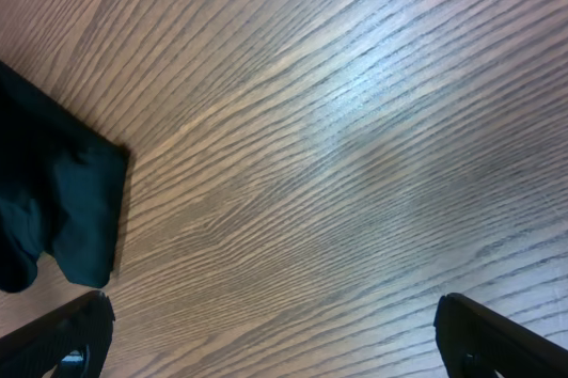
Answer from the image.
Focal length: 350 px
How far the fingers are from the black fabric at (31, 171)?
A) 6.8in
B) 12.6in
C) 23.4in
B
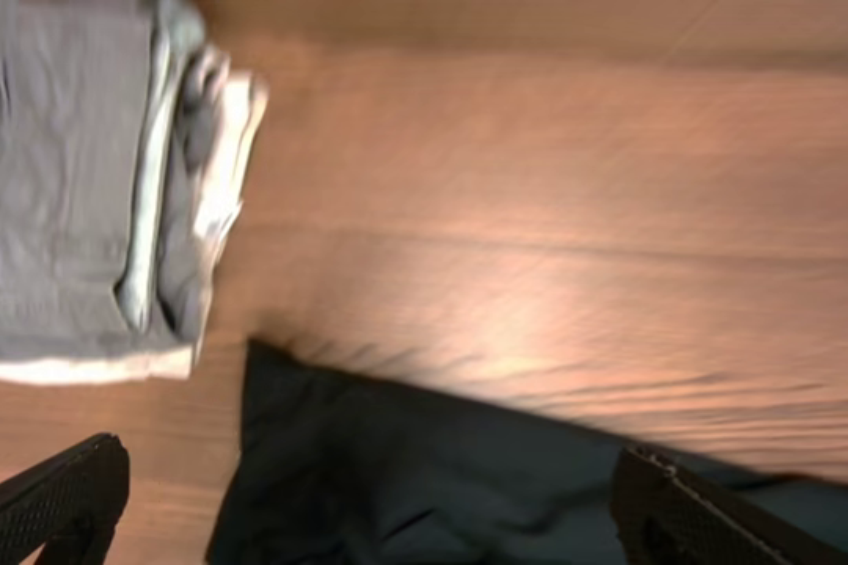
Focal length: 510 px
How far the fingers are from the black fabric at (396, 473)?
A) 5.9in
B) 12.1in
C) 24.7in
B
